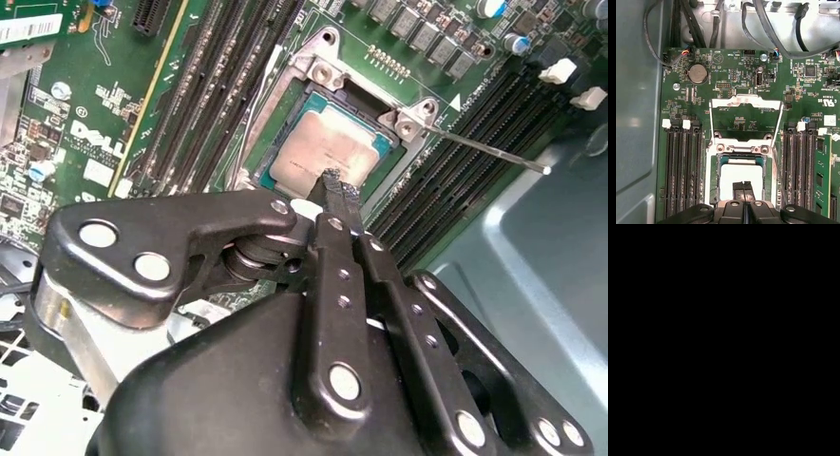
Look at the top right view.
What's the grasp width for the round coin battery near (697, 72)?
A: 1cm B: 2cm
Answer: B
